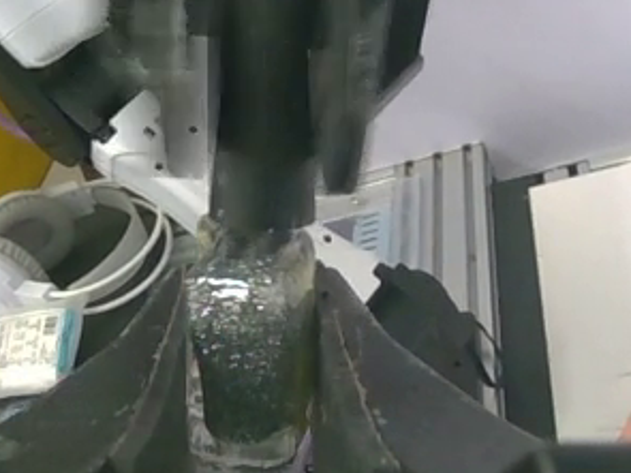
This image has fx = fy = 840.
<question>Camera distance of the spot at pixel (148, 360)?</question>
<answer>3.9 in</answer>
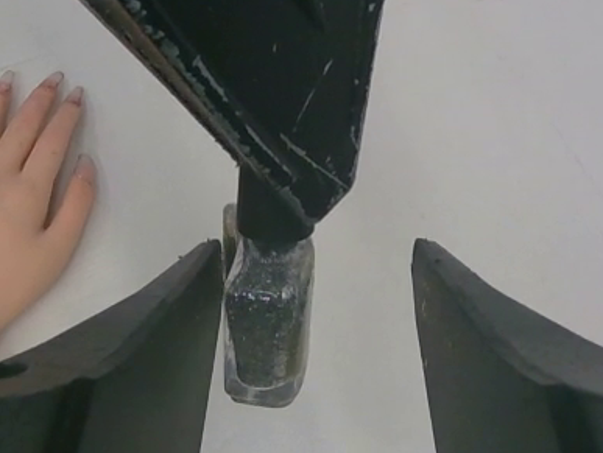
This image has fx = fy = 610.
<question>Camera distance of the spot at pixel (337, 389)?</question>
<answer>14.7 in</answer>
